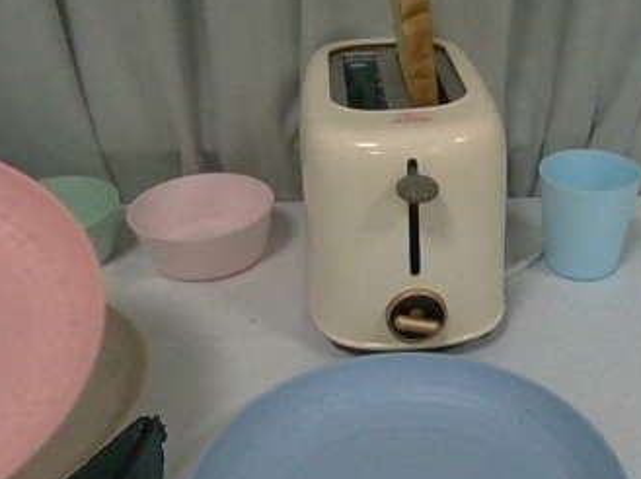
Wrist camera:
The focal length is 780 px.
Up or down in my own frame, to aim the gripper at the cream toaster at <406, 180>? Down
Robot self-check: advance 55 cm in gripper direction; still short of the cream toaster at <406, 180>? No
